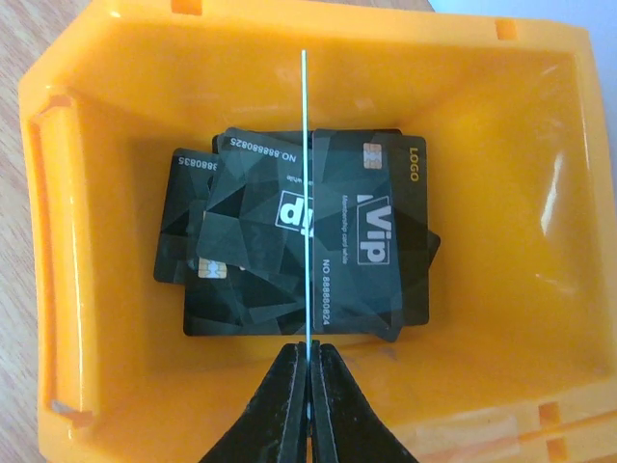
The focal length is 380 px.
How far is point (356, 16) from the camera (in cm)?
9.8
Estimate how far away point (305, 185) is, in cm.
14.7
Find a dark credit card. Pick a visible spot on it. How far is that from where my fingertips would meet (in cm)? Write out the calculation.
Where the fingertips would meet: pixel (308, 363), depth ≈ 9.5 cm
Dark credit card: pixel (194, 168), depth ≈ 15.0 cm
Ahead = object depth − fingertip depth = 15.0 − 9.5 = 5.5 cm
Right of the fingertips ≈ -4.5 cm
Down from the fingertips ≈ -5.8 cm
Distance = √(ahead² + right² + down²) = √(5.5² + (-4.5)² + (-5.8)²) = 9.2 cm
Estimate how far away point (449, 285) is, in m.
0.17
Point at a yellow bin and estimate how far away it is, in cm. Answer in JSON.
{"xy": [506, 378], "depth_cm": 11.6}
